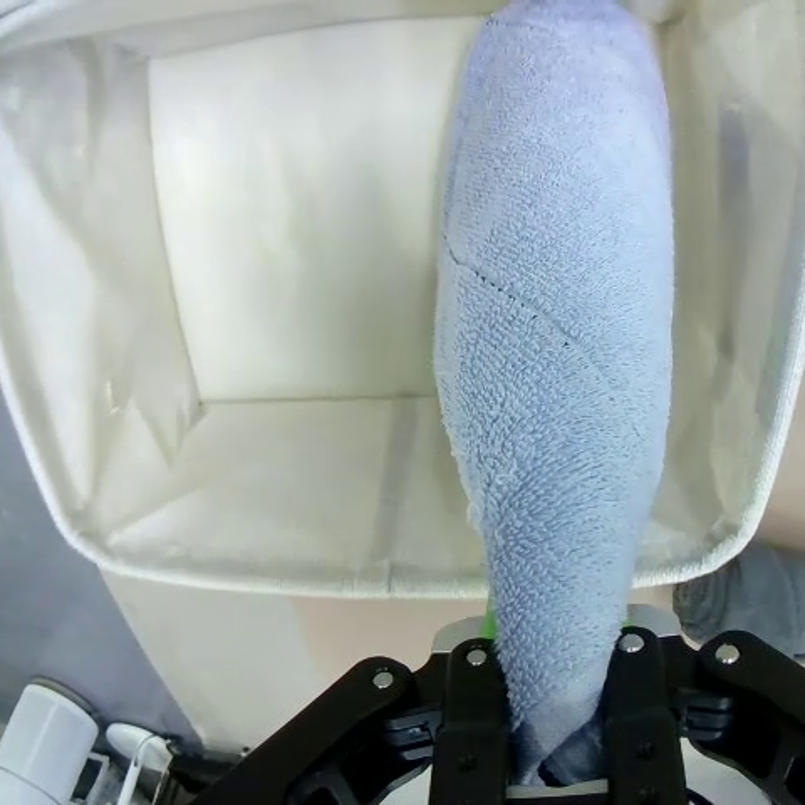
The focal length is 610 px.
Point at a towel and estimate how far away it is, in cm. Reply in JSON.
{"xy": [554, 277], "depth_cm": 12.1}
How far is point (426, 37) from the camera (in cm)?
24.0
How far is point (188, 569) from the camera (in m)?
0.219
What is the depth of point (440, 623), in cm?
42.7
